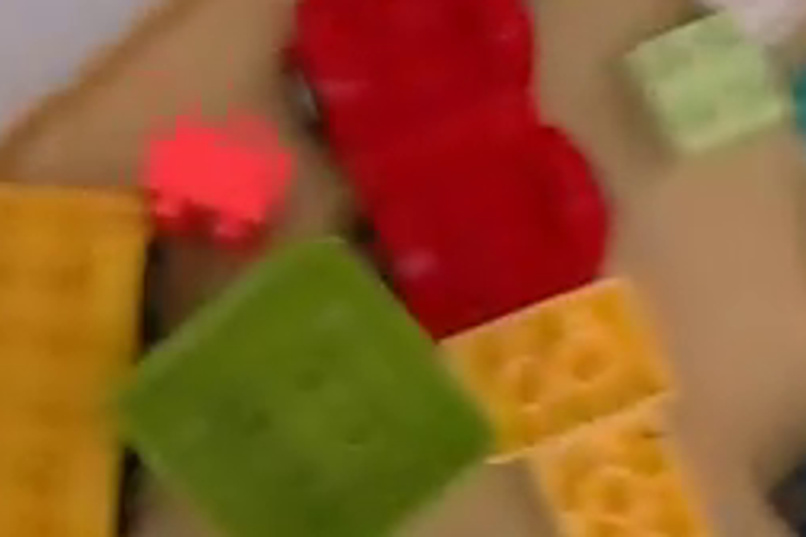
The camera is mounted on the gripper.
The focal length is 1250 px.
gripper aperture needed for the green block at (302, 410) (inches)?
2.5 inches

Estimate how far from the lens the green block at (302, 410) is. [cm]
28.3 centimetres

